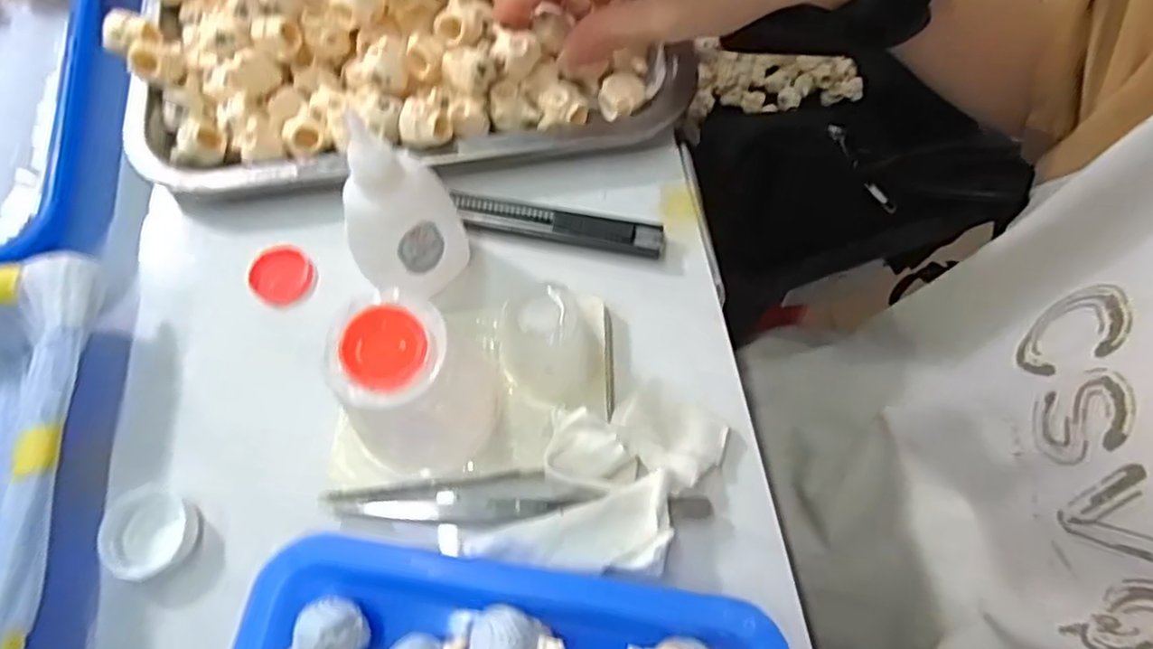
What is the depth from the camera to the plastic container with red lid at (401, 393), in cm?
23.1
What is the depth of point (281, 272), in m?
0.289
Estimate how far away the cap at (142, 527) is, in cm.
24.7
